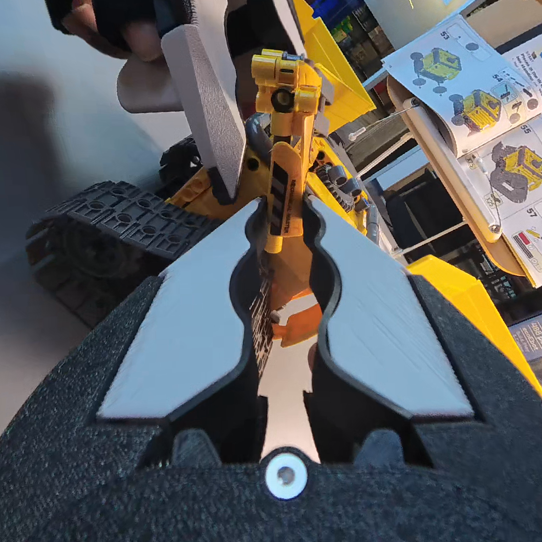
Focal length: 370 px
Looking through the camera, the open instruction booklet seen at (541, 130) is about 43.5 centimetres away.
Looking through the camera, point (444, 137) is about 45.0 centimetres away.
Along the camera's viewing axis, point (128, 330) is 8.2 centimetres out.
Point (185, 105) appears at a camera distance of 13.5 centimetres.
Straight-line distance, point (174, 230) to the open instruction booklet seen at (541, 130): 50.2 centimetres.
